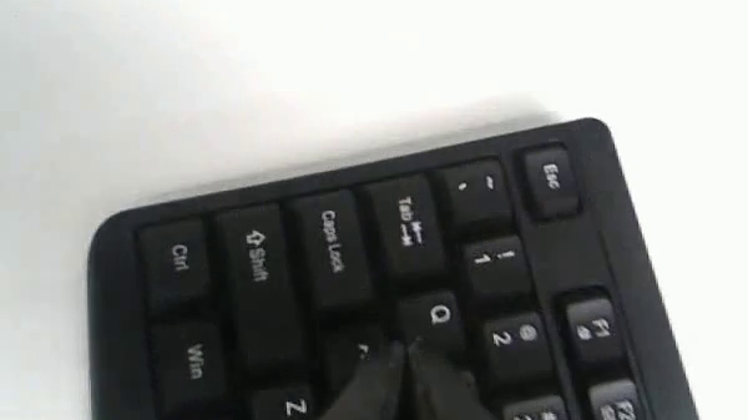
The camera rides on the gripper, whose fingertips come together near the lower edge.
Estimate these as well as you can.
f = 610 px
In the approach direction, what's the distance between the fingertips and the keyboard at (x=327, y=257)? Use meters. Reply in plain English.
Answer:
Along the gripper's pointing direction, the keyboard at (x=327, y=257) lies ahead of the fingertips by 0.041 meters.
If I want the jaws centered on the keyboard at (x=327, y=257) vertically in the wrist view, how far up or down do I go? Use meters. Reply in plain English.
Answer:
To bring the jaws onto the keyboard at (x=327, y=257) vertically in the wrist view, the gripper should travel 0.017 meters up.
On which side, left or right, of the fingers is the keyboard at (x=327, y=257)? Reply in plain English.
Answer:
Horizontally, the keyboard at (x=327, y=257) is offset from the gripper to the left.
